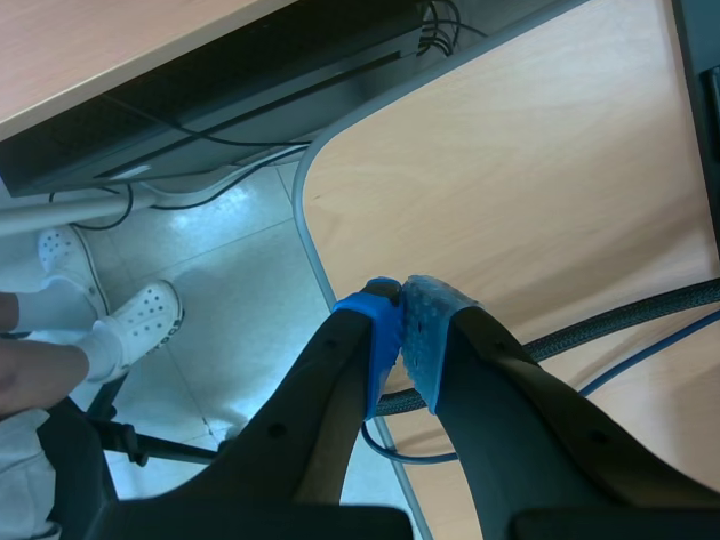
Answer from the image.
### Less than 0.8 m from the camera: is that where pixel [157, 360] is? Answer yes or no.
no

### I want to know how far pixel [533, 289] is from the camera.
0.289 m

### Which has more distance from the camera: pixel [646, 525] or pixel [322, 370]?
pixel [322, 370]

### Pixel [679, 210] and pixel [60, 387]: which of them is farther from the lens?
pixel [60, 387]

### Can you tell how far pixel [465, 62] is from the camera?
0.259 m

### How far is pixel [679, 210] away from pixel [465, 62]?
0.157 m

